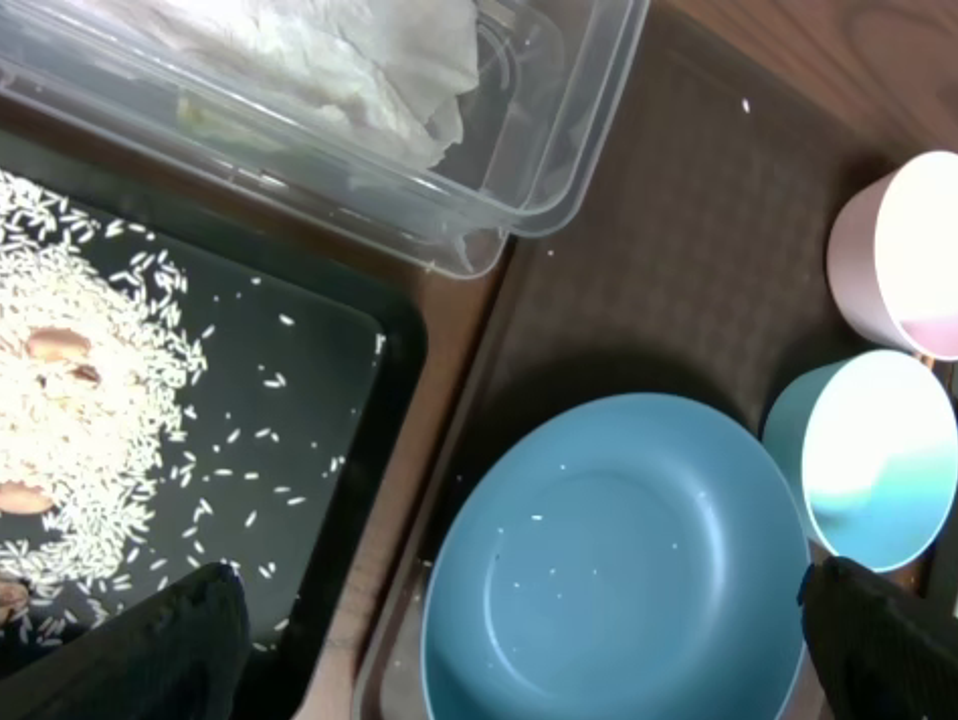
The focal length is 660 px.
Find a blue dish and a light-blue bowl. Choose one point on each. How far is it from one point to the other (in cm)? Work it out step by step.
Blue dish: pixel (611, 609), depth: about 33.5 cm
Light-blue bowl: pixel (859, 433), depth: about 39.3 cm
Difference in the image plane: about 17.9 cm
Depth difference = 39.3 - 33.5 = 5.8 cm
Straight-line distance = sqrt(difference in the image plane^2 + depth difference^2) = sqrt(17.9^2 + 5.8^2) = 18.8 cm
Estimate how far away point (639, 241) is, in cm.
35.2
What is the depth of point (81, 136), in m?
0.25
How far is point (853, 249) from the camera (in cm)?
37.6
